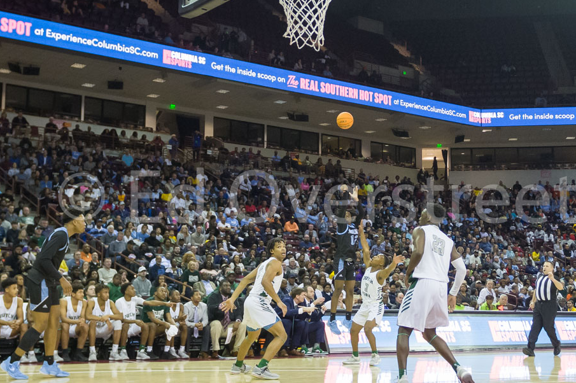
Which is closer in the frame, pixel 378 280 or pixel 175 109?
pixel 378 280

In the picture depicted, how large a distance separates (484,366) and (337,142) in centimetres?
2443

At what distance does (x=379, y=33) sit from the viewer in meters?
37.9

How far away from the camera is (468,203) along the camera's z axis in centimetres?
3304

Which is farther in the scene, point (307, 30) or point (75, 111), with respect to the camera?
point (75, 111)

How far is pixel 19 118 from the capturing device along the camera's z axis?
935 inches

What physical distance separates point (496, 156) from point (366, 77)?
37.6 feet

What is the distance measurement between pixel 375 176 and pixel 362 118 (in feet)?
11.8

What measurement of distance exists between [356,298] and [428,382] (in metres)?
8.67

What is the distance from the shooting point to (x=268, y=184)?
26.6 m

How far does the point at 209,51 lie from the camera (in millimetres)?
25459

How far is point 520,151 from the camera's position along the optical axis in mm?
38286

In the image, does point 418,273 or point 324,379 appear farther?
point 324,379

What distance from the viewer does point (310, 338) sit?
14644 mm

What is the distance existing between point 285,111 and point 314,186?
496cm

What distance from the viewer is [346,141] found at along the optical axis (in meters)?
35.7

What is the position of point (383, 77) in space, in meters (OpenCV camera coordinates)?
(4.63, -5.51, 33.84)

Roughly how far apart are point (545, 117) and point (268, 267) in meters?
27.1

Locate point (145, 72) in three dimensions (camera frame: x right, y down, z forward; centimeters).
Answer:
(-501, -420, 2490)

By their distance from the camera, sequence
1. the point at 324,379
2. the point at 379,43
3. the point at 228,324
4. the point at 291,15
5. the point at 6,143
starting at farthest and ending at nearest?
the point at 379,43 > the point at 6,143 > the point at 291,15 > the point at 228,324 > the point at 324,379

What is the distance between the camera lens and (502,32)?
1510 inches

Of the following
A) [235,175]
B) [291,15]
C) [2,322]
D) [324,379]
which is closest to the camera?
[324,379]

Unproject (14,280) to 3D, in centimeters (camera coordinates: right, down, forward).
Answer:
(-451, 148, 1179)
